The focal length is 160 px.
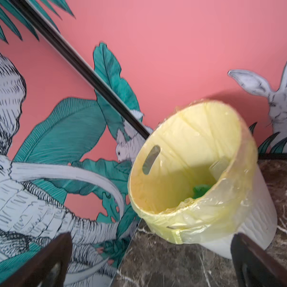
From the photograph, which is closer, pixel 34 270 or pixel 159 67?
pixel 34 270

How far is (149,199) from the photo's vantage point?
395mm

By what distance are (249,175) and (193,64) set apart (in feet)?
1.040

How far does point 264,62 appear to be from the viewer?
34.7cm

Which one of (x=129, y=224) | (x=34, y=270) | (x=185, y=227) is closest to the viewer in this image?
(x=34, y=270)

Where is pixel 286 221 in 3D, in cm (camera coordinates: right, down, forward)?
(34.6, 17.6, 36.6)

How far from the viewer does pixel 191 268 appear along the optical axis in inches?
17.67

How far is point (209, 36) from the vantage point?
0.366 metres

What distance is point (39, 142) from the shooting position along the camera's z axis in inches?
21.97

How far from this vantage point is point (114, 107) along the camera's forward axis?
0.732 meters

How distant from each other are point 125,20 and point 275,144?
0.553m

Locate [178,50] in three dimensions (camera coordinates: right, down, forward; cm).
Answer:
(9.4, -22.9, 42.9)

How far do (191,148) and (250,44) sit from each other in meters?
0.265

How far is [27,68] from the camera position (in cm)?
55.6

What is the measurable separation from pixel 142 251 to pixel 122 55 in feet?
2.168

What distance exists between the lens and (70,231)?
59.4 centimetres

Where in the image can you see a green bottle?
(202, 190)

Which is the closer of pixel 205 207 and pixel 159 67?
pixel 205 207
